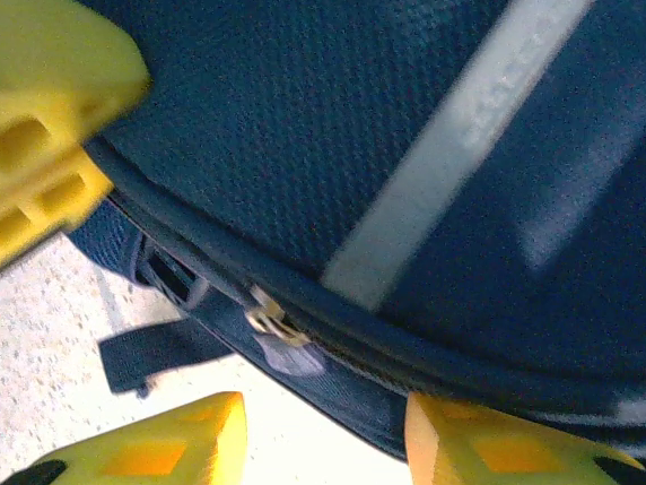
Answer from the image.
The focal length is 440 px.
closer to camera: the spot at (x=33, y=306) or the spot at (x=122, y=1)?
The spot at (x=122, y=1).
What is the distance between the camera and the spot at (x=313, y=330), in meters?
0.083 metres.
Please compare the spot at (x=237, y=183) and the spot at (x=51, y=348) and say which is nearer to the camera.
The spot at (x=237, y=183).
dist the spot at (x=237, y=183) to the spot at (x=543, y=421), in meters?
0.069 metres.
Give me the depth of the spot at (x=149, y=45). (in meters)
0.089 metres.
